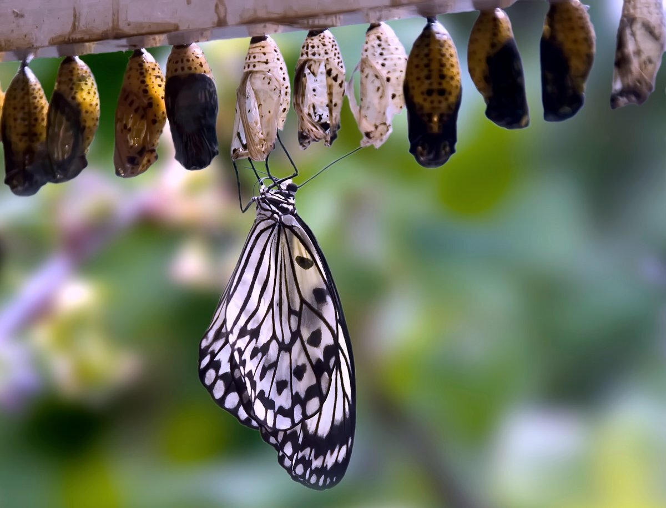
The estimated depth of the point at [342, 350] from the camera is 10 inches.
Measured in 3D, the distance from the butterfly near [284, 344] to the point at [263, 110] is 3 inches.
Comparing the white chrysalis near [379, 85] with the butterfly near [284, 344], the object at greater depth is the butterfly.
